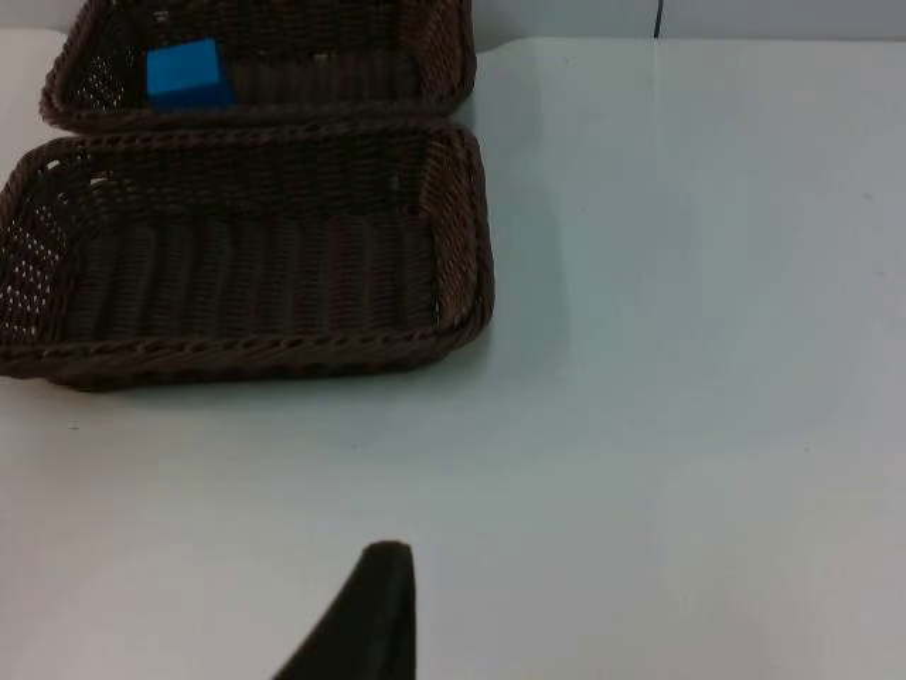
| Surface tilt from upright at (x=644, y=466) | 90° |
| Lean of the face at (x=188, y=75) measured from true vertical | 85° |
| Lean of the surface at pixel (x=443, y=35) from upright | 29° |
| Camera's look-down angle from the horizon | 48° |
